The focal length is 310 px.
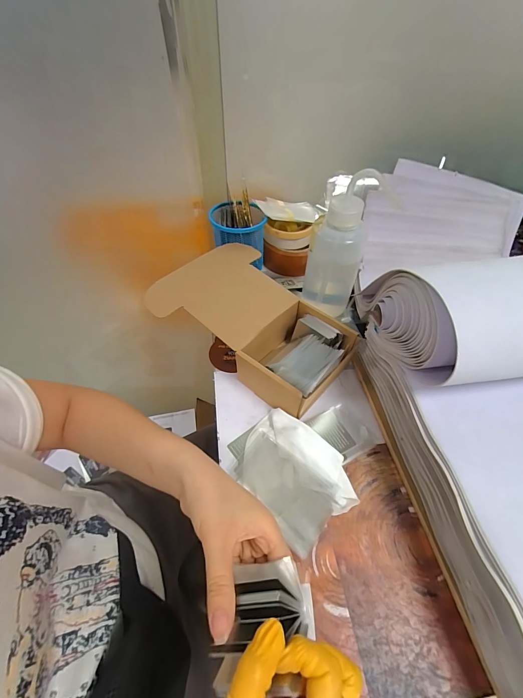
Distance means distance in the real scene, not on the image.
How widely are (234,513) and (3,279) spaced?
121.6 cm

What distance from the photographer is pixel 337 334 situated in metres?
0.404

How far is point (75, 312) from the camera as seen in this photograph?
3.655 ft

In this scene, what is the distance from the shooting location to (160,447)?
0.301m

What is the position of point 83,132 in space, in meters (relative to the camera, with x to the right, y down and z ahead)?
(-0.392, -0.477, 0.683)

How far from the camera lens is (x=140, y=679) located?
319mm

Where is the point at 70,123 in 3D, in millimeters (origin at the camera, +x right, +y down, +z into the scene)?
(-414, -489, 672)

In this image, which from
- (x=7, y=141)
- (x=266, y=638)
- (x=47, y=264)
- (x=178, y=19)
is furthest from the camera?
(x=47, y=264)

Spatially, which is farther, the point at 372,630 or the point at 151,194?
the point at 151,194

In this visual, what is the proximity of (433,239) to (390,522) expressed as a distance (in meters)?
0.445

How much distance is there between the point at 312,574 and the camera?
0.277 metres

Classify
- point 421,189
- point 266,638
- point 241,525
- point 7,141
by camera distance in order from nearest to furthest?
point 266,638 < point 241,525 < point 421,189 < point 7,141

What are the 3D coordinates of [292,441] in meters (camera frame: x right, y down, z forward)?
(0.033, 0.100, 0.335)

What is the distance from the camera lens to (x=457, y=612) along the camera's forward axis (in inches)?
10.41

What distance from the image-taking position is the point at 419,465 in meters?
0.303

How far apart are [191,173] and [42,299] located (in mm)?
775

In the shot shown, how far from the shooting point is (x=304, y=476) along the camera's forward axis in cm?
31.4

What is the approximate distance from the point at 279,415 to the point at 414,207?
0.404 m

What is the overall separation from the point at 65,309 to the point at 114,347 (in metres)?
0.217

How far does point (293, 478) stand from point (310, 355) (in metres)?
0.128

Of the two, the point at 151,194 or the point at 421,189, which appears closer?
the point at 421,189

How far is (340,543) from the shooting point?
0.965 ft

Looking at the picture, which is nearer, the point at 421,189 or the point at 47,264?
the point at 421,189
